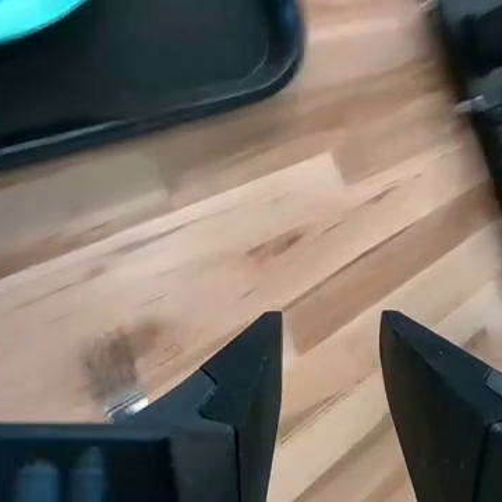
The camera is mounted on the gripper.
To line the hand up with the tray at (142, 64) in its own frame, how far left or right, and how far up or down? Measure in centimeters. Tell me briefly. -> You'd move 10.9 centimeters to the left and 7.2 centimeters up.
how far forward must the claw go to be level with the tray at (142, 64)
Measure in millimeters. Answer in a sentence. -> Measured along the approach axis, the fingertips are short of the tray at (142, 64) by 215 millimeters.
